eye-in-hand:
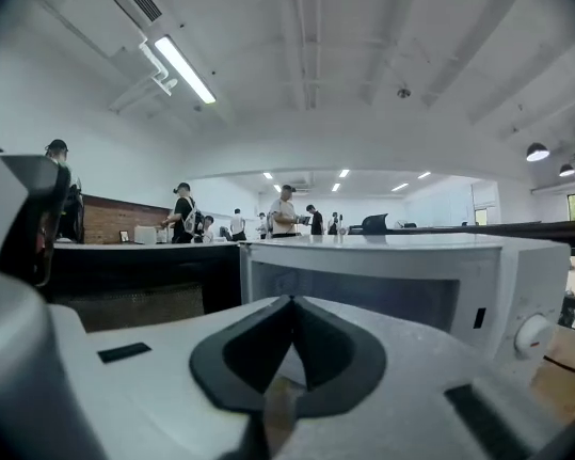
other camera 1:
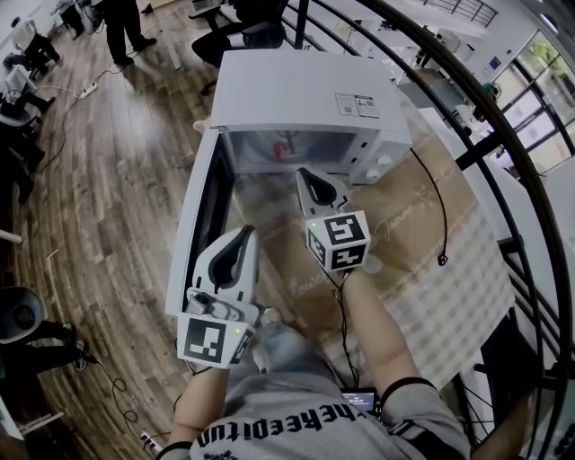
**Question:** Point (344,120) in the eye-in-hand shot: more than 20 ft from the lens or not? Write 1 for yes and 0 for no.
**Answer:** 0

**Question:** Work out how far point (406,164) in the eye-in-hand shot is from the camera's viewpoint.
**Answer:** Around 8.3 ft

